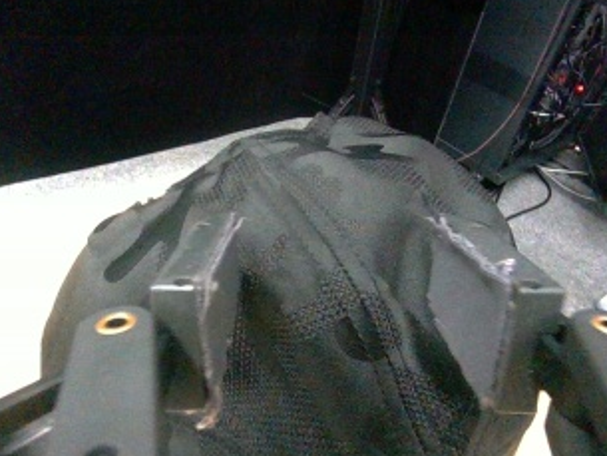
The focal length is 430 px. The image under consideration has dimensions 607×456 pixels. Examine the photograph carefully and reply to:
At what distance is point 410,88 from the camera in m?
1.489

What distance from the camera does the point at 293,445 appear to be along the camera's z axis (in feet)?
0.374

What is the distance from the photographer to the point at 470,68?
1.427 metres

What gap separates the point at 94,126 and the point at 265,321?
4.218 ft

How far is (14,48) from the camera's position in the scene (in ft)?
3.243

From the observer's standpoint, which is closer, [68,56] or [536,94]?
[68,56]

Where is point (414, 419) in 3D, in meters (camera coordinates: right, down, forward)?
(0.028, 0.048, 0.109)

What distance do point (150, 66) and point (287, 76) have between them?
1.507ft

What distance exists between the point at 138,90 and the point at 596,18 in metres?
1.601

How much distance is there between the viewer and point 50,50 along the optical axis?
1030mm

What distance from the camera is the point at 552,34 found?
120.1 cm

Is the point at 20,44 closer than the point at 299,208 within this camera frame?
No

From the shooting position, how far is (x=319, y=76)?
4.993ft

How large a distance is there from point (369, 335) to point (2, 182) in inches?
53.90

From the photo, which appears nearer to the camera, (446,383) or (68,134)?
(446,383)

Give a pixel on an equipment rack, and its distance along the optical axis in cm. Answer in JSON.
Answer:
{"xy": [590, 80], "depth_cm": 167.4}

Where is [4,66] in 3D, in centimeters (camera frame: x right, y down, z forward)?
(-70.9, -38.3, 100.1)

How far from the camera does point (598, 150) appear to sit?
168.5cm
